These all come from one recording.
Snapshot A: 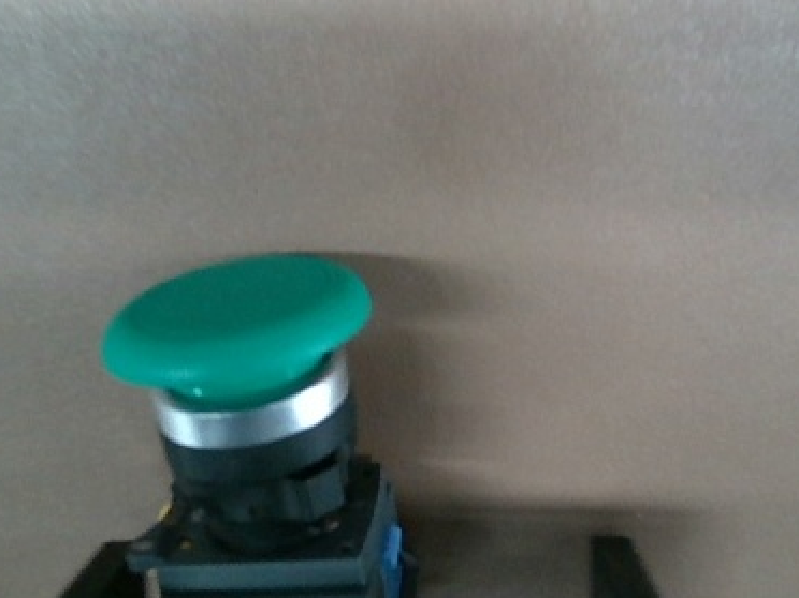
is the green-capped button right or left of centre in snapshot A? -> left
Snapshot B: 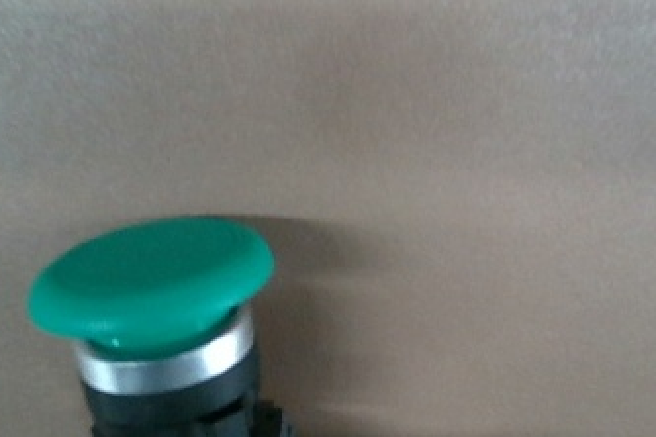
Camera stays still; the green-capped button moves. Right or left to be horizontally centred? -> right
